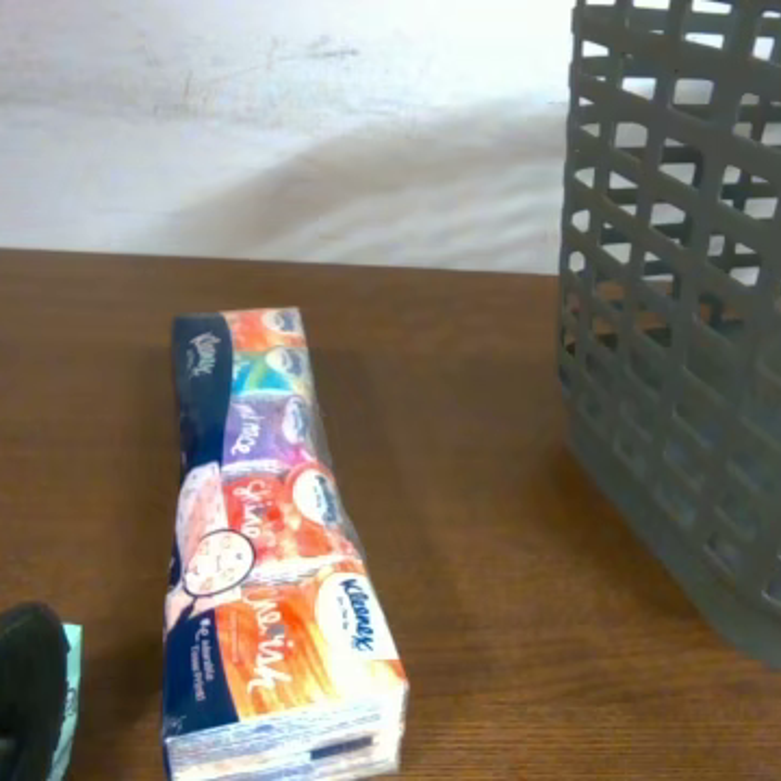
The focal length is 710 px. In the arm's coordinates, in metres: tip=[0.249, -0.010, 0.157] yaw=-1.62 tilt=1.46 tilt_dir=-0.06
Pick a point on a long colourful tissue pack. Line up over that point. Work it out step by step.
Long colourful tissue pack: pixel (287, 686)
Spot straight below the gripper: below the image
Offset right in the image ≈ -0.042 m
Offset up in the image ≈ 0.073 m
Image right, in the arm's axes = (cos(yaw), sin(yaw)) = (cos(-1.62), sin(-1.62)) = (-0.049, -0.999)
Image up, in the arm's axes = (-sin(yaw), cos(yaw)) = (0.999, -0.049)
Move = offset right * image right + offset up * image up = -0.042 * (-0.049, -0.999) + 0.073 * (0.999, -0.049) = (0.075, 0.038) m
Goal = tip + move = (0.249, -0.010) + (0.075, 0.038) = (0.324, 0.028) m
Distance to move = sqrt(0.075^2 + 0.038^2) = 0.084 m
Lined up already (within 0.02 m)? 0.084 >= 0.02, so no
